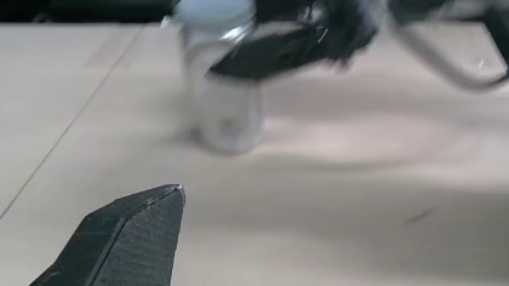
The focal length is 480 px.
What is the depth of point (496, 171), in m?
0.35
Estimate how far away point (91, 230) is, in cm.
7.3
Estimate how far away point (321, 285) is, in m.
0.27
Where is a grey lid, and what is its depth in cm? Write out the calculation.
Position in the image: (213, 10)
Edge pixels: (175, 10), (253, 10)
Size in pixels = 253 − 175 = 78 px
Physical size ≈ 5.2 cm
Depth = focal length × physical size / size in pixels = 480 × 5.2 / 78 = 32.0 cm
